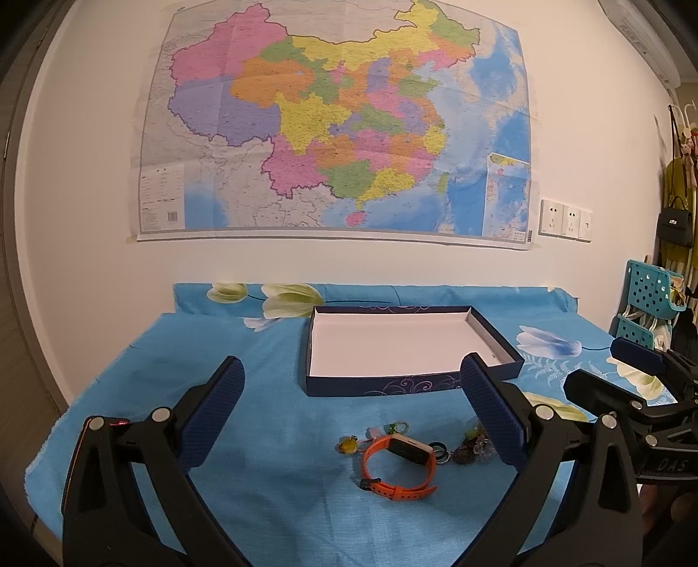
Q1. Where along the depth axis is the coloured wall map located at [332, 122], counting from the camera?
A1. around 44 centimetres

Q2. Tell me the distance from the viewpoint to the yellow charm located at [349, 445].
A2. around 22 centimetres

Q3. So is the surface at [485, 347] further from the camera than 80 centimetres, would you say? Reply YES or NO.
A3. NO

